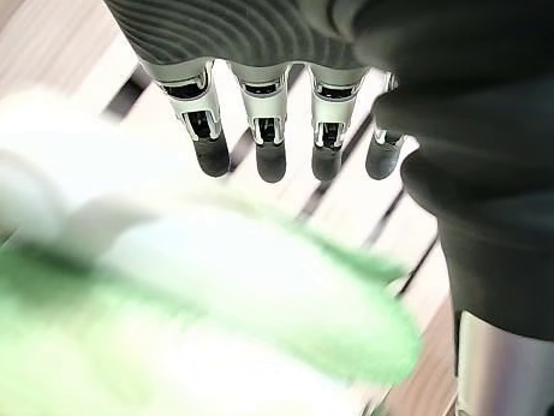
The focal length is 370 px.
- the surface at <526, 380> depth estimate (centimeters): 5.9
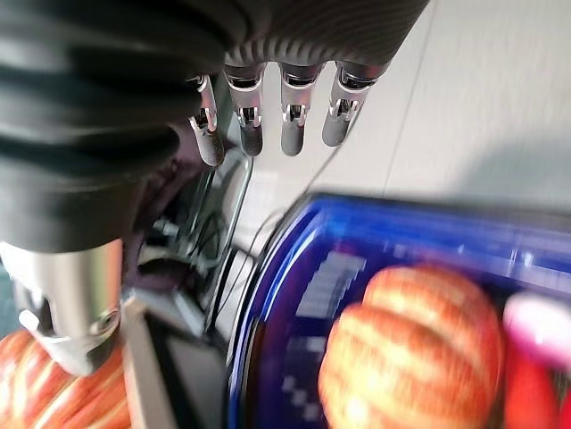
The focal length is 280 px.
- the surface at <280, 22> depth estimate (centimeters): 6.3
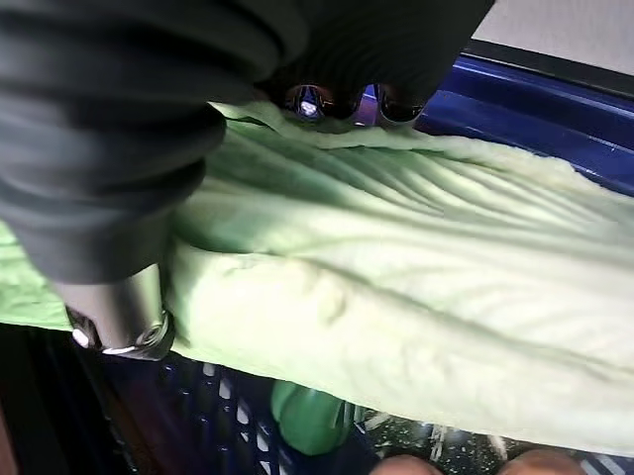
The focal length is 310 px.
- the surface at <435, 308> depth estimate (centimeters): 8.6
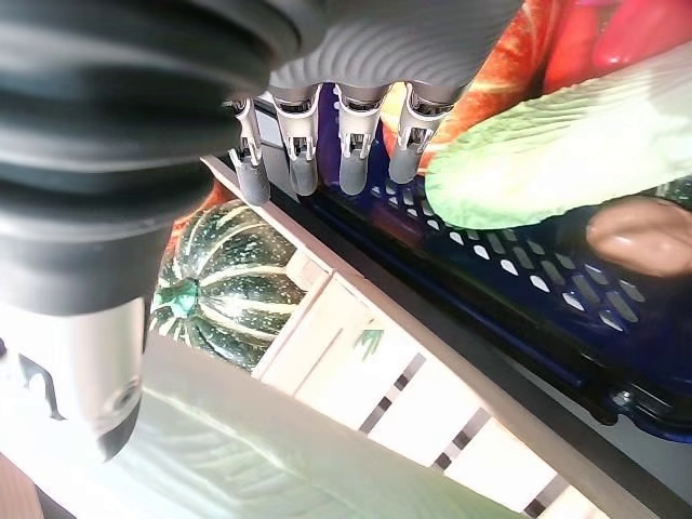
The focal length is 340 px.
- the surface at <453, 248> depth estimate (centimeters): 34.2
